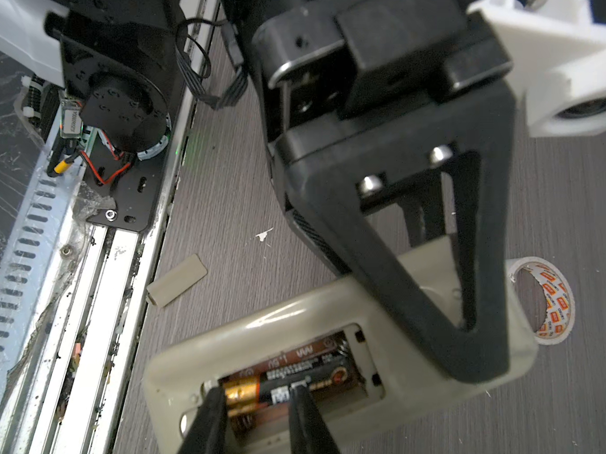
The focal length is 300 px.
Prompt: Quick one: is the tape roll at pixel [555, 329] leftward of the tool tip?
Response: No

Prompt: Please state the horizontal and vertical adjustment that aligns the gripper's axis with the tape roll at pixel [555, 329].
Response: 13.6 inches to the right; 6.5 inches down

